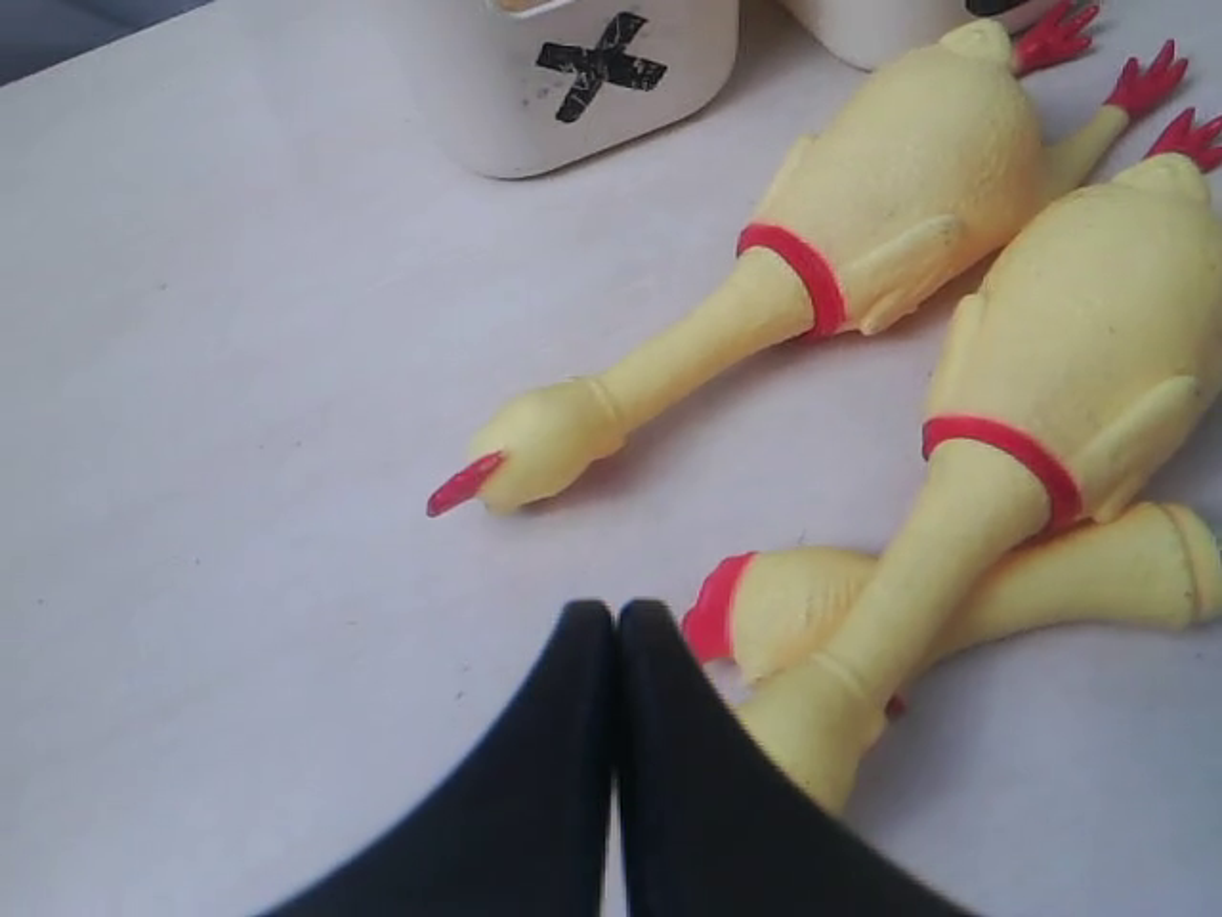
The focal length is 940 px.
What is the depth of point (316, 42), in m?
0.54
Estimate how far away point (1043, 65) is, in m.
0.45
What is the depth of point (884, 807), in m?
0.30
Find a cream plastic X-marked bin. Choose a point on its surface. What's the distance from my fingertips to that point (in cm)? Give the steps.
Where the fingertips would meet: pixel (621, 665), depth ~ 12.0 cm
Cream plastic X-marked bin: pixel (527, 85), depth ~ 40.3 cm
Forward = object depth - fingertip depth = 40.3 - 12.0 = 28.3 cm
Right of the fingertips ~ -3.6 cm
Down from the fingertips ~ -17.3 cm
Distance = sqrt(forward**2 + right**2 + down**2) = sqrt(28.3**2 + (-3.6)**2 + (-17.3)**2) = 33.4 cm
